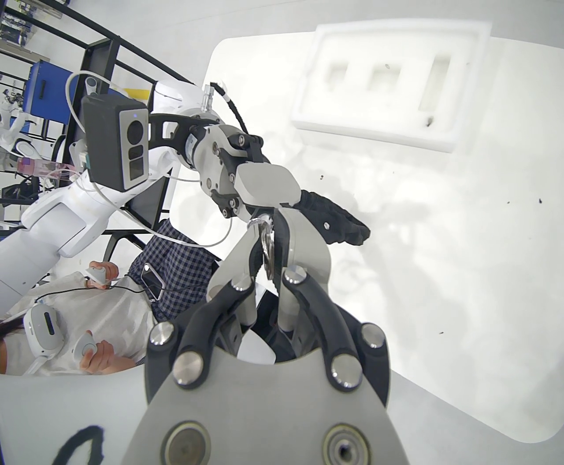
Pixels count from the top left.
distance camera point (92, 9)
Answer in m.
2.929 m.
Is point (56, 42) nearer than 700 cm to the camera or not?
Yes.
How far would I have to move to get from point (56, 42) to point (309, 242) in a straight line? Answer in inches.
224.3 in.
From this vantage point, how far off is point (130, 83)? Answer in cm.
198.0 cm.
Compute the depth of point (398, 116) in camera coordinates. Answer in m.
0.349 m.
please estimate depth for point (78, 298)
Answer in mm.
649 mm.
